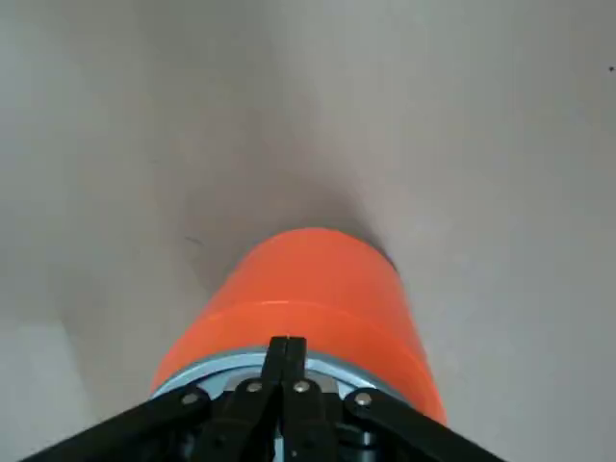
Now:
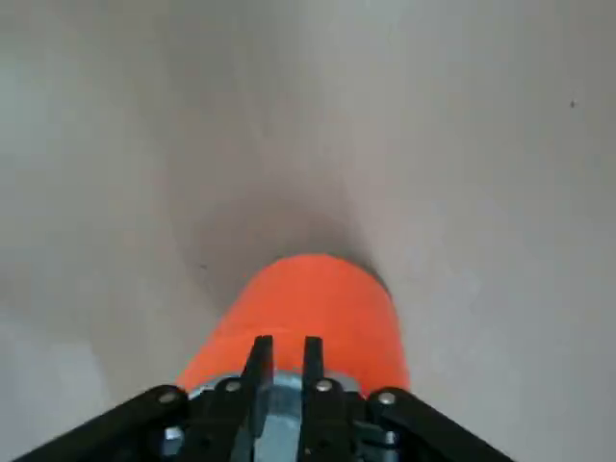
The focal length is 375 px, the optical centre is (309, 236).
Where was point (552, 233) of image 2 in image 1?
[575, 212]
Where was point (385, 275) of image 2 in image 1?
[393, 254]
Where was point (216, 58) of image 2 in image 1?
out of view
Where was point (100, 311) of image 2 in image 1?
[74, 288]
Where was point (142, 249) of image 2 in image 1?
[124, 219]
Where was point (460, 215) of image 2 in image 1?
[478, 189]
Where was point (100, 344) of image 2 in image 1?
[73, 325]
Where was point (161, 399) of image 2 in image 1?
on the gripper
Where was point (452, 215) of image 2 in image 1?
[469, 189]
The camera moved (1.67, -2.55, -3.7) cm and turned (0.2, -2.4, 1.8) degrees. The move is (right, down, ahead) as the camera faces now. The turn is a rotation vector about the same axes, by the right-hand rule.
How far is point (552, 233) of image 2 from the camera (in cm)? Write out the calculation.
Same point in image 1: (575, 212)
Lens distortion: small
With the camera's turn undone = (575, 212) rotated by (-0.2, 2.4, -1.8) degrees = (598, 204)
Disparity in x = 598 - 552 = 46 px
Pixels from centre = 598 - 309 = 289 px
Depth = (focal length * move right - pixels from centre * move ahead) / disparity = (375 * 1.67 - 289 * (-3.7)) / 46 = (626.25 - (-1069.3)) / 46 = 1695.55 / 46 = 36.9 cm
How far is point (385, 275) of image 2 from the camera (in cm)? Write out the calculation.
Same point in image 1: (393, 254)
Lens distortion: small
With the camera's turn undone = (393, 254) rotated by (-0.2, 2.4, -1.8) degrees = (410, 253)
Disparity in x = 410 - 385 = 25 px
Pixels from centre = 410 - 309 = 101 px
Depth = (focal length * move right - pixels from centre * move ahead) / disparity = (375 * 1.67 - 101 * (-3.7)) / 25 = (626.25 - (-373.7)) / 25 = 999.95 / 25 = 40.0 cm
